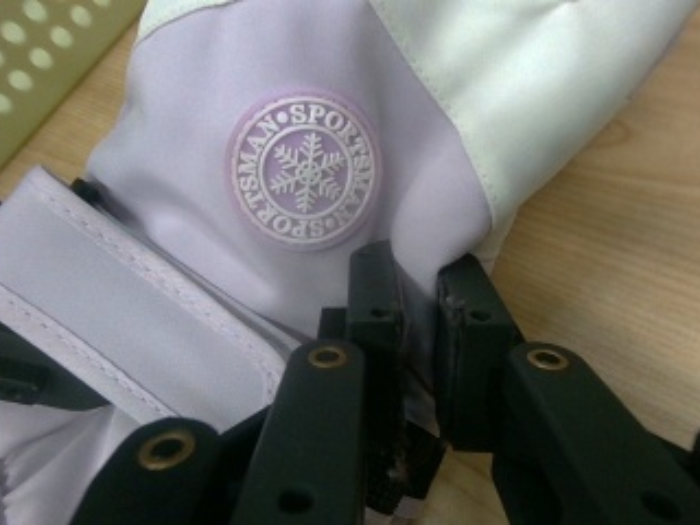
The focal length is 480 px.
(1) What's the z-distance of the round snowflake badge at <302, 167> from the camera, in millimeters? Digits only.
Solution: 82
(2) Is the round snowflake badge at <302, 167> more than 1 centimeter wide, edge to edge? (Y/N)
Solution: Y
